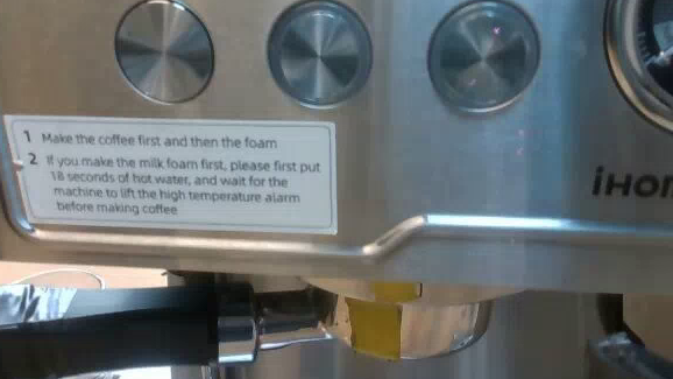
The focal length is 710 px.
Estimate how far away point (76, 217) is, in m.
0.162
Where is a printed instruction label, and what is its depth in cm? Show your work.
Location: (172, 175)
Edge pixels: (19, 172), (336, 179)
Apparent size = √((336 - 19)² + (179 - 172)²) = 317 px
True size ≈ 7.0 cm
Distance = focal length × true size / apparent size = 710 × 7.0 / 317 = 15.7 cm
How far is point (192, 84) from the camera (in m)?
0.144
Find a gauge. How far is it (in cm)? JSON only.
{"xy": [652, 27], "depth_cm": 12.7}
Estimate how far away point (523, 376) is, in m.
0.288
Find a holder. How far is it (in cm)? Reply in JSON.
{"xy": [429, 318], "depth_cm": 20.7}
